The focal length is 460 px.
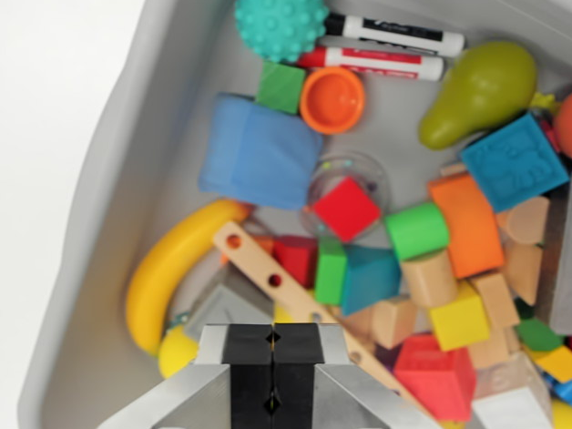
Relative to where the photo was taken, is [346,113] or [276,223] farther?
[276,223]

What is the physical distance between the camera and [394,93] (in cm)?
39.3

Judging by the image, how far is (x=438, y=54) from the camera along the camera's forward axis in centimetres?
37.7

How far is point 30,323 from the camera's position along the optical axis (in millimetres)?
459

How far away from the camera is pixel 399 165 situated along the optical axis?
0.41m

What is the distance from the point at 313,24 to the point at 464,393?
33.8 cm

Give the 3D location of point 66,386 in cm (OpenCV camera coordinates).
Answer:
(-17.9, 14.0, 38.0)

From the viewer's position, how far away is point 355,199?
384mm

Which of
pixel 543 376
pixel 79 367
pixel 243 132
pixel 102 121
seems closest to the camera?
pixel 102 121

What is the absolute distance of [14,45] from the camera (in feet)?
1.26

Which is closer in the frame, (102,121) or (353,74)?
(102,121)

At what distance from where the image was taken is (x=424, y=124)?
14.97 inches

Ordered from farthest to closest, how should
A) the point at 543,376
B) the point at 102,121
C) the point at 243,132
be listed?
the point at 543,376 > the point at 243,132 > the point at 102,121

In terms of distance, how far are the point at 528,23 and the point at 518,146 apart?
0.09m

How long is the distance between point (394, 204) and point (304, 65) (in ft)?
0.49

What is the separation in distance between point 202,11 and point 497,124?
23.3cm

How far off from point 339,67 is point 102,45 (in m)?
0.20

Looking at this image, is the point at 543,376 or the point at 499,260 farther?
the point at 543,376

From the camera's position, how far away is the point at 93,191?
299mm

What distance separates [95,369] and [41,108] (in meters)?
0.23

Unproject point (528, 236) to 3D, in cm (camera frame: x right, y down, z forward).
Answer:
(20.2, 1.8, 38.5)

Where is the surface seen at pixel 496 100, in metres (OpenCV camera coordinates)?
(0.152, -0.082, 0.335)

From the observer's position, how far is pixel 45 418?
1.200ft
